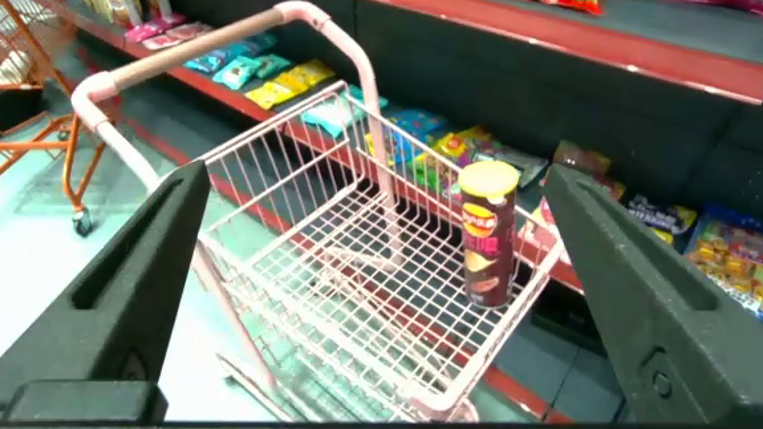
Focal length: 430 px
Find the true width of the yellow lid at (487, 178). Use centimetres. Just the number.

6.7

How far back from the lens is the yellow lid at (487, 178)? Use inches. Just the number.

19.8

